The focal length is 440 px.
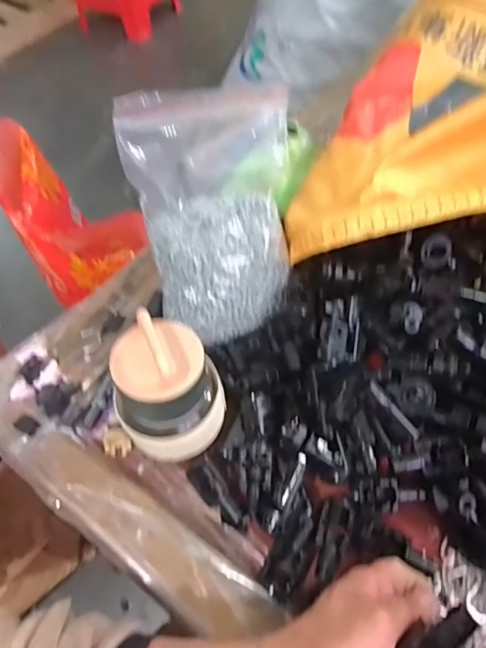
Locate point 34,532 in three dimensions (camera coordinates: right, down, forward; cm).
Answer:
(-32.9, 32.9, 69.8)

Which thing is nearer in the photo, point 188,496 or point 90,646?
point 90,646

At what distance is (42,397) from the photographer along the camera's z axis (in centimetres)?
37.1

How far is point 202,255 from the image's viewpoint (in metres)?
0.35

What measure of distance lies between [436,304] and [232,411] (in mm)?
195

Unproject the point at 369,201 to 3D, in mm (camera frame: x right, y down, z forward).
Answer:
(100, -97, 349)

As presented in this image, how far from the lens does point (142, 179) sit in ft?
1.13

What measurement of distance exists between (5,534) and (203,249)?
1.739 feet

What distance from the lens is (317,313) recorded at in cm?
37.2

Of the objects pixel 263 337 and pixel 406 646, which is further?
pixel 263 337

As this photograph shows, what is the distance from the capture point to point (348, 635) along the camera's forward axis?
0.695ft

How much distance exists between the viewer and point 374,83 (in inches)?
18.82

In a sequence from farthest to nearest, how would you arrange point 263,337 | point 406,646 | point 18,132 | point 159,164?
point 18,132, point 263,337, point 159,164, point 406,646

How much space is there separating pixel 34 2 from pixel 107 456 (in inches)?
105.96

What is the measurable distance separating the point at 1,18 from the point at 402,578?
111.49 inches

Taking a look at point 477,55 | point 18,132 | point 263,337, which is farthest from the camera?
point 18,132

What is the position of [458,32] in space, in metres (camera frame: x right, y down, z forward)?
(0.229, -0.310, 0.471)

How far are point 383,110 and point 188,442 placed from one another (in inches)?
15.14

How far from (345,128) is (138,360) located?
0.33 m

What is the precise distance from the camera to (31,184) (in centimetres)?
63.0

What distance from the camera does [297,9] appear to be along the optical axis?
33.83 inches

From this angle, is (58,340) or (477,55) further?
(477,55)

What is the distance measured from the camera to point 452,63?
47.7 cm
